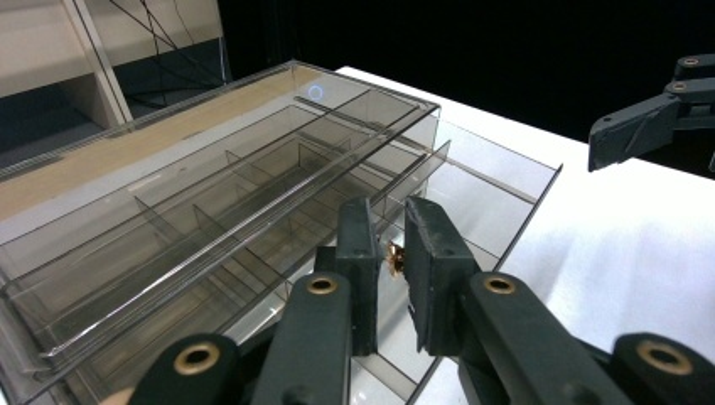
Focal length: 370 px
Looking at this photo, what's the depth of point column 410, row 63? Give it in centimeters.
Point column 410, row 63 is at a depth of 110.3 cm.
Check whether point column 322, row 81 lies at a greater depth than point column 19, row 108.
no
How much distance separates the camera from point column 34, row 73? Give it in centimeters.
The distance between the camera and point column 34, row 73 comes out to 122.4 cm.
